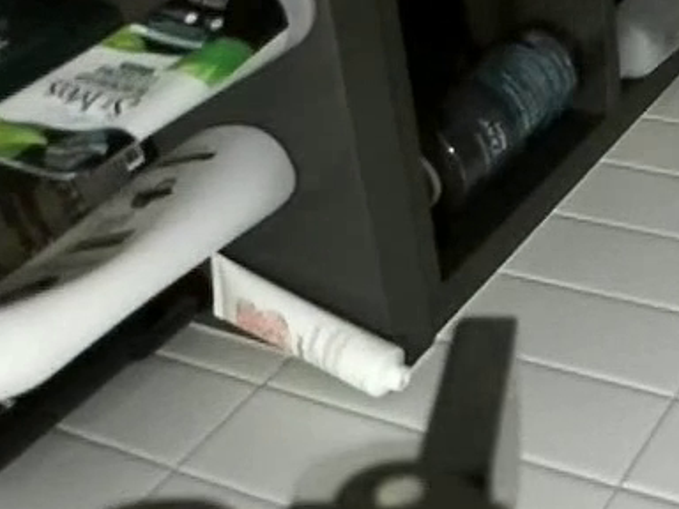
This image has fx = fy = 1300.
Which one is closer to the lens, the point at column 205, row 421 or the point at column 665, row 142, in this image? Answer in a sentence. The point at column 205, row 421 is closer to the camera.
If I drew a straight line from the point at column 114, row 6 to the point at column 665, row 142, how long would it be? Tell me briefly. Close to 42.0cm.
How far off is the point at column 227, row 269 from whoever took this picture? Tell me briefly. Close to 78.2cm.
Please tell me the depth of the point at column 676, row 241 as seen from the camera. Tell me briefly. About 83.4cm from the camera.
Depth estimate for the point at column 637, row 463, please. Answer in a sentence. I'd estimate 66.5cm.
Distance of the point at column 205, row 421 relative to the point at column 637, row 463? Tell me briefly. roughly 24.7cm
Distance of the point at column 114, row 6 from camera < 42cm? no
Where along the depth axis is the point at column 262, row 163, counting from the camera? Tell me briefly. Looks like 71.5cm.
